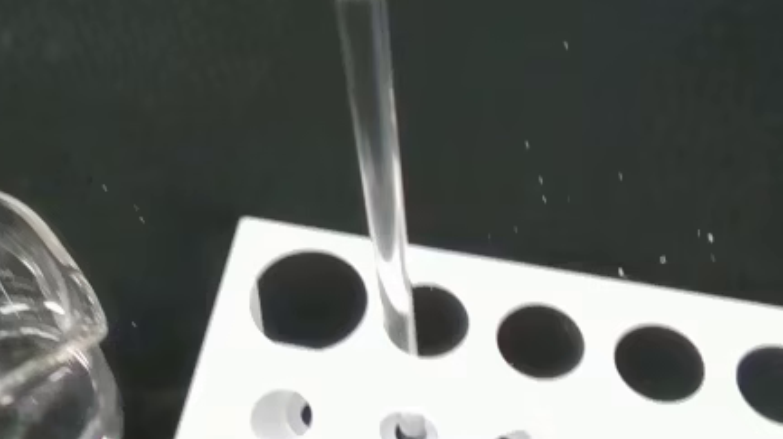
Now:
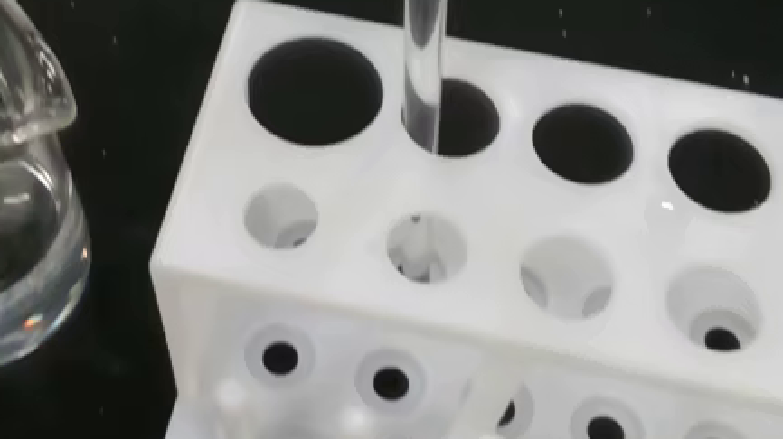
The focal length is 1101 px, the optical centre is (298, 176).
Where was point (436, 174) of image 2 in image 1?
[414, 371]
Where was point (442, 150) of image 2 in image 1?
[419, 350]
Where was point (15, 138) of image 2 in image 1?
[58, 357]
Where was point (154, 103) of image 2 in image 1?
[175, 275]
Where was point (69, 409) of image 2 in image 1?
out of view
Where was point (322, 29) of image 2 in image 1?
[315, 241]
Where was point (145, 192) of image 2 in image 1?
[169, 359]
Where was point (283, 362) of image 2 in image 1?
out of view
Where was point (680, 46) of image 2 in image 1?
[646, 204]
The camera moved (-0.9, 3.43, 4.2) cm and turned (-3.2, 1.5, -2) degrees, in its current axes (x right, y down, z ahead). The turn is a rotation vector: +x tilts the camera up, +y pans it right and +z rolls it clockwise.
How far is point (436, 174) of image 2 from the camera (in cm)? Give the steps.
In image 1: (414, 371)
Lens distortion: small
Corrected for the turn = (414, 371) rotated by (3.2, -1.5, 2) degrees = (378, 311)
Parallax in y = 311 - 174 = 137 px
Pixels from centre = 311 - 176 = 135 px
Depth = (focal length · move down - pixels from centre · move ahead) / parallax = (1101 · 3.43 - 135 · 4.2) / 137 = (3776.43 - 567) / 137 = 3209.43 / 137 = 23.4 cm
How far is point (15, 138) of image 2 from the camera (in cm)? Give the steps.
In image 1: (58, 357)
Lens distortion: small
Corrected for the turn = (58, 357) rotated by (3.2, -1.5, 2) degrees = (24, 286)
Parallax in y = 286 - 138 = 148 px
Pixels from centre = 286 - 176 = 110 px
Depth = (focal length · move down - pixels from centre · move ahead) / parallax = (1101 · 3.43 - 110 · 4.2) / 148 = (3776.43 - 462) / 148 = 3314.43 / 148 = 22.4 cm
